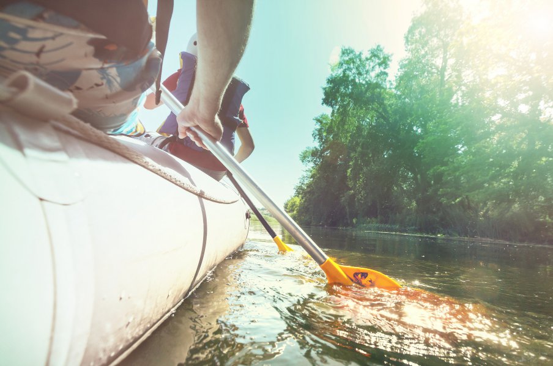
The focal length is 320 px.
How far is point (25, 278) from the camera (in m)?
0.311
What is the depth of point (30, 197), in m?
0.315
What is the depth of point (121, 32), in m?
0.407
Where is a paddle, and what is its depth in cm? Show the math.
Position in the image: (284, 217)
Edges: (161, 88), (396, 288)
Size in the image = √((396 − 161)² + (288 − 88)²) = 309 px
Real size ≈ 85.0 cm
Distance = focal length × real size ÷ size in the image = 320 × 85.0 ÷ 309 = 88.0 cm
